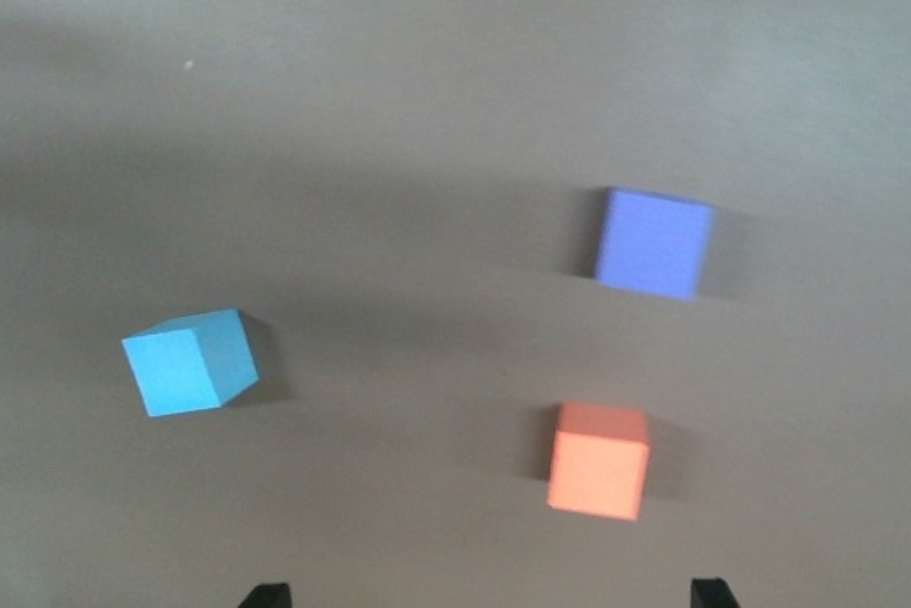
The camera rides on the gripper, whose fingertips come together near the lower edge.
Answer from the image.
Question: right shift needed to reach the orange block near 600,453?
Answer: Yes.

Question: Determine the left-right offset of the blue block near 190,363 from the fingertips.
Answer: Left: 23.4 centimeters.

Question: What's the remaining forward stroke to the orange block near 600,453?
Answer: About 30.6 centimeters.

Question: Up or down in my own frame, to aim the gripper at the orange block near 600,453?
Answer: Down.

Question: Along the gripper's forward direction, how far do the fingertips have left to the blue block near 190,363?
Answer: About 32.2 centimeters.

